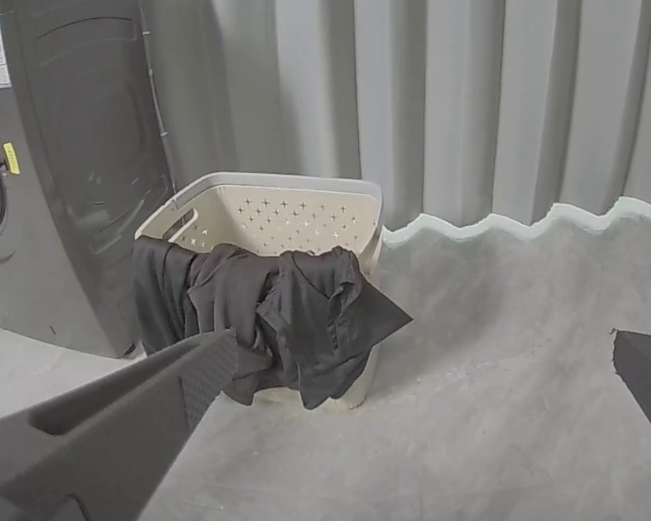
**Question:** checking depth order, the clothes at column 268, row 315 or the basket at column 271, row 214 nearer the camera?
**Answer:** The clothes.

**Question:** the depth at pixel column 159, row 265?
**Answer:** 61.9 cm.

**Question:** Pixel column 212, row 96 — depth?
**Answer:** 109.2 cm.

**Question:** From the camera, how far is pixel column 145, row 282?
**Answer:** 63.4 cm.

**Question:** How far is the clothes at column 268, row 315 to the basket at column 271, row 214?
**Answer:** 33.5 cm.

**Question:** Pixel column 408, row 145 and pixel column 429, row 427: which of them is farther from the lens?
**Answer:** Pixel column 408, row 145.

**Question:** Guess how far pixel column 596, row 289 is from the lens.
**Answer:** 88.2 cm.

**Question:** So how far away from us is pixel column 116, row 344 in this picture?
**Answer:** 87.9 cm.

